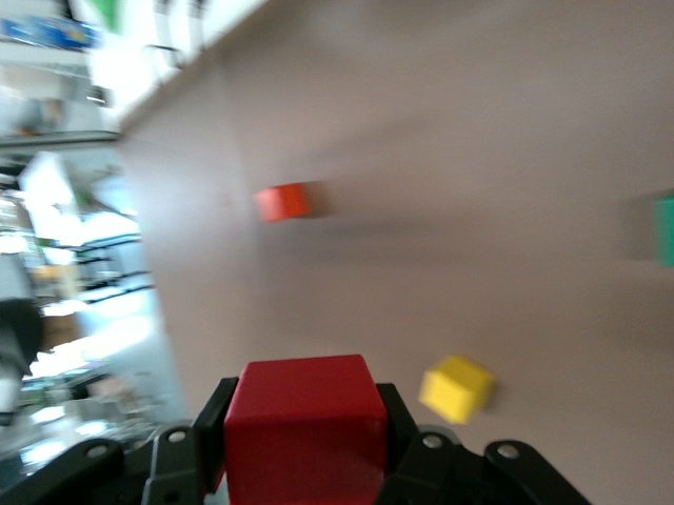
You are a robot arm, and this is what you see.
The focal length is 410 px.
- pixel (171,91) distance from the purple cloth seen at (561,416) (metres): not in frame
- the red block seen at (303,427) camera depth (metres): 0.126
